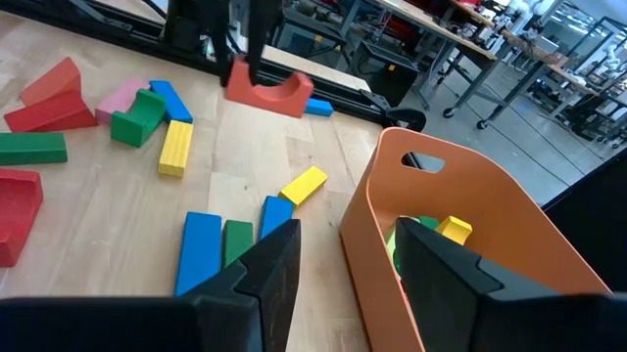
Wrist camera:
**If a person has spotted the yellow block at column 172, row 161, is looking rightward in the picture the right advice for finding the green block at column 26, row 148?**
no

**Pushing it away from the image centre, which direction does the yellow block at column 172, row 161 go: right or left?**
left

**To hide the red block at column 21, row 182, which half of the photo should you cover, the right or left?**
left

